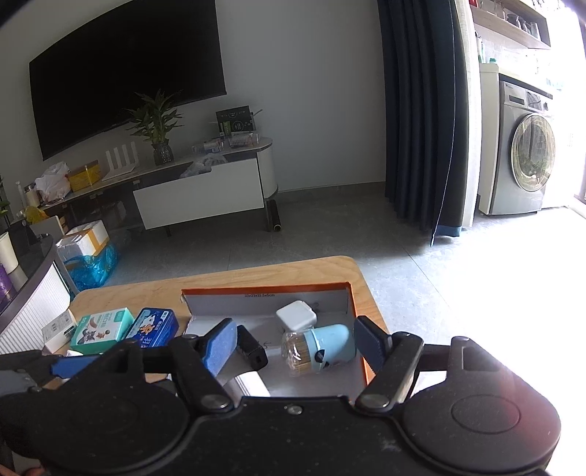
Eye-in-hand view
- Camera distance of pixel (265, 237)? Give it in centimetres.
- 133.2 cm
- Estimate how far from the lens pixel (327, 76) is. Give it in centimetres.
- 124.7 cm
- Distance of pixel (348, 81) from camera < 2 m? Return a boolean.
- True
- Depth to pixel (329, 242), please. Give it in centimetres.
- 123.7 cm
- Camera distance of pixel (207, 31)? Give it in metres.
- 1.014 m
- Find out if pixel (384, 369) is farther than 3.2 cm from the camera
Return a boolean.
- True
